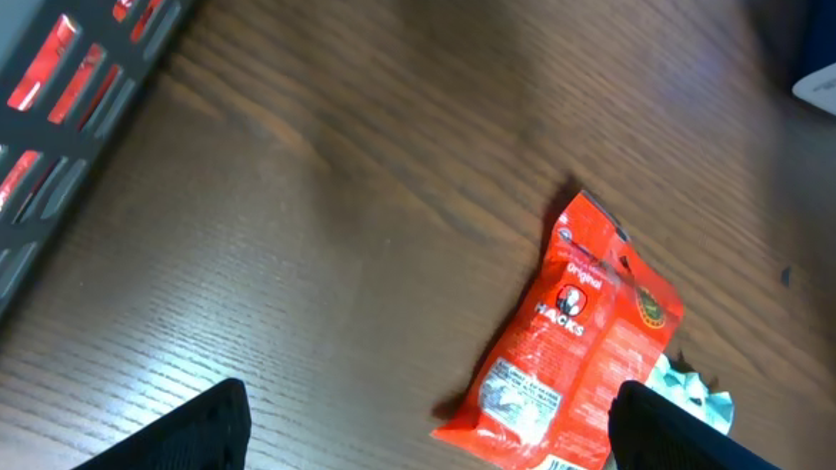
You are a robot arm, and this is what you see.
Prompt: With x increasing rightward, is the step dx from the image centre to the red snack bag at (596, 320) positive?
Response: Yes

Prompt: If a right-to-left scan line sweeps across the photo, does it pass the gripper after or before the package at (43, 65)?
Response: Before

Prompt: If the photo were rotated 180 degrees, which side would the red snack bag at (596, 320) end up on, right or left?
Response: Left

